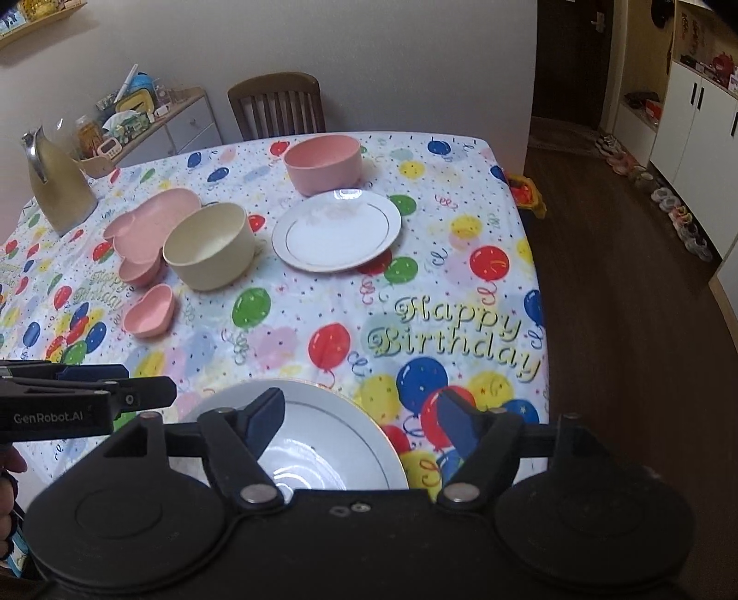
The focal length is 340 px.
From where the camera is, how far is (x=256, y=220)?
0.442m

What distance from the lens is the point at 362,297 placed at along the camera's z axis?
334 mm

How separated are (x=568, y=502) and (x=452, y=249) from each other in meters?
0.336

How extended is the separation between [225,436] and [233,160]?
634mm

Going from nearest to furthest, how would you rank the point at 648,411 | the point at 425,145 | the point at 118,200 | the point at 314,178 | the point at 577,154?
the point at 314,178 < the point at 425,145 < the point at 118,200 < the point at 648,411 < the point at 577,154

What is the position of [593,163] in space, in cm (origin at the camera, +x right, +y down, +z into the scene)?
(158.5, -103.2, 179.5)

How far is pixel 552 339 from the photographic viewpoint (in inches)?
42.30

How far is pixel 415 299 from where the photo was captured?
1.070ft

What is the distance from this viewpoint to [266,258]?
1.275ft

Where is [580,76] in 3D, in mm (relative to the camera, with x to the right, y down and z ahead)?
(1720, -1872, 1797)

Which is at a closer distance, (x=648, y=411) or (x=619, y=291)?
(x=648, y=411)

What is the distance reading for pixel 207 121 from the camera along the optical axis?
44.93 inches

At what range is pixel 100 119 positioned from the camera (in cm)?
80.5

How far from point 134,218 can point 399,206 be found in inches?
17.74

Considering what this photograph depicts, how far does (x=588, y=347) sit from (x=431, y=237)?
1.003 metres

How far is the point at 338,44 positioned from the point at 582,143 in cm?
203.3

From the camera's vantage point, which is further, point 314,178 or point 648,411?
point 648,411

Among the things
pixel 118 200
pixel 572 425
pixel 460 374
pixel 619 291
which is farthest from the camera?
pixel 619 291

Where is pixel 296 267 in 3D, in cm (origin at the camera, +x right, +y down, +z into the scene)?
(-7.0, -4.9, 36.0)

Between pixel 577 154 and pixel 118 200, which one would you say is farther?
pixel 577 154

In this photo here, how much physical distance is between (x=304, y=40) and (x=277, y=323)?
1127mm

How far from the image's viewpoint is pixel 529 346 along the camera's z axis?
0.276 metres

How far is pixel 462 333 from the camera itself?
0.295 metres
